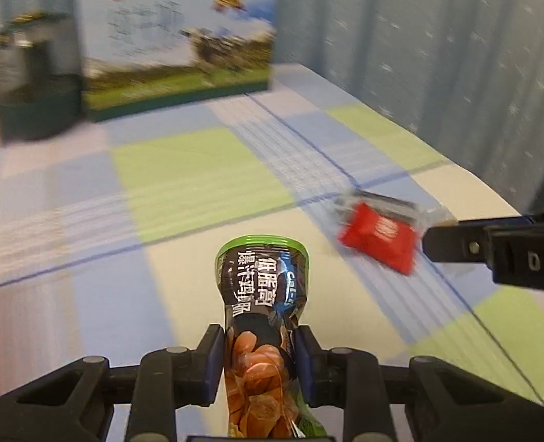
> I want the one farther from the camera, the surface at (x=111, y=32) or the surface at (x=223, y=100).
The surface at (x=223, y=100).
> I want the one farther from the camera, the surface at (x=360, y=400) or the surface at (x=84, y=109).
The surface at (x=84, y=109).
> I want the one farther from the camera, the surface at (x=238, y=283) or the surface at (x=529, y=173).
The surface at (x=529, y=173).
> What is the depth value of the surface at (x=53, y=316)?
24.4 centimeters.
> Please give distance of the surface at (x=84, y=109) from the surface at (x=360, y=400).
53.3 centimeters.
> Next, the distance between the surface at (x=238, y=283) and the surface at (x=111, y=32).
41.5 centimeters.
